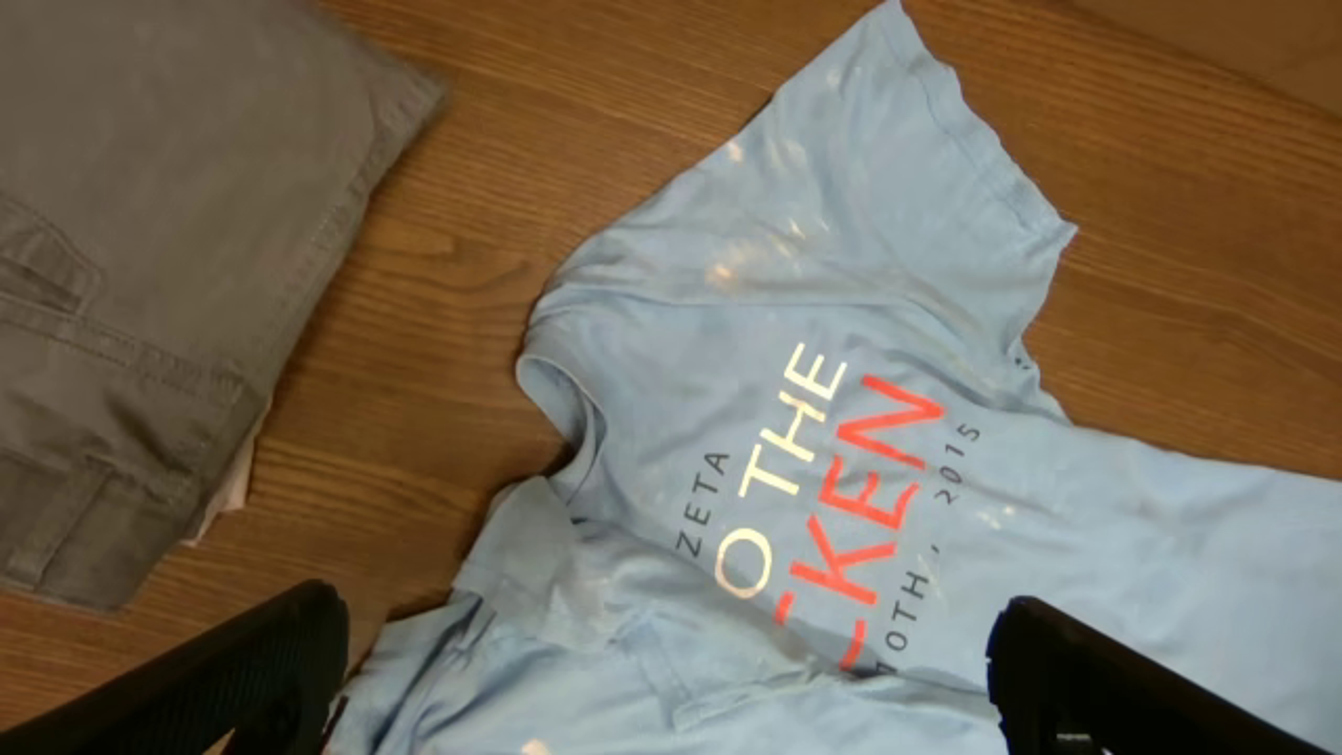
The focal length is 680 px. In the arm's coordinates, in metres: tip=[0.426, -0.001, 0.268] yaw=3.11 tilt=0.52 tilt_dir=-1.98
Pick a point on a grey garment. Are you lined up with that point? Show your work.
Grey garment: at (212, 122)
Spot straight below the gripper: (564, 454)
Gap right in the image ≈ -0.143 m
Gap up in the image ≈ 0.136 m
Image right, in the arm's axes = (cos(yaw), sin(yaw)) = (cos(3.11), sin(3.11)) = (-1.000, 0.032)
Image up, in the arm's axes = (-sin(yaw), cos(yaw)) = (-0.032, -1.000)
Move = gap right · image right + gap up · image up = -0.143 · (-1.000, 0.032) + 0.136 · (-0.032, -1.000) = (0.139, -0.141) m
Target = tip + move = (0.426, -0.001) + (0.139, -0.141) = (0.565, -0.142) m
Length of the move = √(0.139² + (-0.141)²) = 0.198 m
Lined up (within 0.02 m)? 0.198 ≥ 0.02, so no
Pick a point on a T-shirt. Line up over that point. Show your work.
T-shirt: at (781, 374)
Spot straight below the gripper: (564, 454)
Gap right in the image ≈ 0.119 m
Gap up in the image ≈ 0.044 m
Image right, in the arm's axes = (cos(yaw), sin(yaw)) = (cos(3.11), sin(3.11)) = (-1.000, 0.032)
Image up, in the arm's axes = (-sin(yaw), cos(yaw)) = (-0.032, -1.000)
Move = gap right · image right + gap up · image up = 0.119 · (-1.000, 0.032) + 0.044 · (-0.032, -1.000) = (-0.120, -0.040) m
Target = tip + move = (0.426, -0.001) + (-0.120, -0.040) = (0.306, -0.041) m
Length of the move = √((-0.120)² + (-0.040)²) = 0.126 m
Lined up before moving (within 0.02 m)? 0.126 ≥ 0.02, so no
